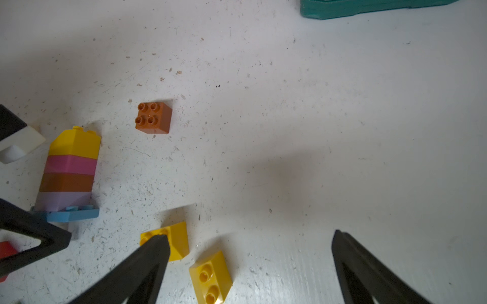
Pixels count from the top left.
Operator: From the tips of the fingers, how far forward along the approach axis is the blue plate near (74, 214)? Round it.
Robot: That'd be 8 centimetres.
Operator: sideways move needed to align with the blue plate near (74, 214)? Round it.
Robot: Around 19 centimetres to the left.
